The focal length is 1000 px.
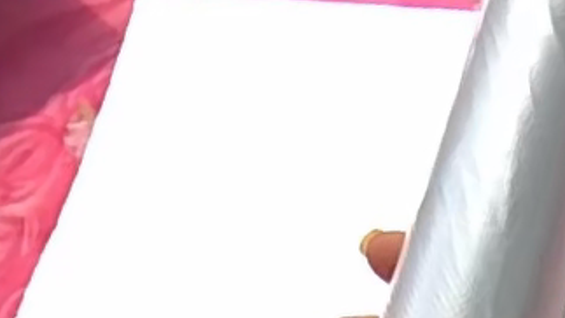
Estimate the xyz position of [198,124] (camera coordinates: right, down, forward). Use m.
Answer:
(-0.034, -0.014, 0.416)

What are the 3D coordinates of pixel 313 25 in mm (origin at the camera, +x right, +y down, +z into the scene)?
(14, -58, 437)

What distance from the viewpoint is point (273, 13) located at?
0.443 m

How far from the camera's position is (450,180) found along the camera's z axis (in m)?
0.230

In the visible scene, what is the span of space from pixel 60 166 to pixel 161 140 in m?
0.041

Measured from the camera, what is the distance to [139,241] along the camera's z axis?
0.391 metres

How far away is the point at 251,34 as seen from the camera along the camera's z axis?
0.438 meters

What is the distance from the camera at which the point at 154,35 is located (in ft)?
1.448

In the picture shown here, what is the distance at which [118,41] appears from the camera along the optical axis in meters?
0.445

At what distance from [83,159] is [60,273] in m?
0.050

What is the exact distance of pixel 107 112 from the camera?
0.425 meters

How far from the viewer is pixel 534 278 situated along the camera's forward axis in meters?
0.216

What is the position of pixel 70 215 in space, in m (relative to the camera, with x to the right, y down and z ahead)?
(-0.081, 0.022, 0.401)

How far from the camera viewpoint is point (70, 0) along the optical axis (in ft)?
1.514
